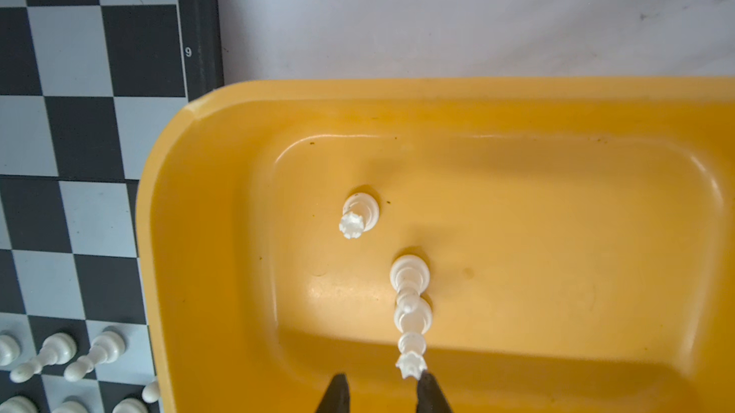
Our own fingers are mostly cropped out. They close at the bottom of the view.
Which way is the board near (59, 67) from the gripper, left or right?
left
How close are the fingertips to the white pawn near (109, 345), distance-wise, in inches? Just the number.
6.4
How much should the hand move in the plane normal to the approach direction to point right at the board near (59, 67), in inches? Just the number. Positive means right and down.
(-5.7, -2.7)
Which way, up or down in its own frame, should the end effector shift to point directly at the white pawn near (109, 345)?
down
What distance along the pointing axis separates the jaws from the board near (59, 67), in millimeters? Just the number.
102
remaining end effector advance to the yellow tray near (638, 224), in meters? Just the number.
0.072
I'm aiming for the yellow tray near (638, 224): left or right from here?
right
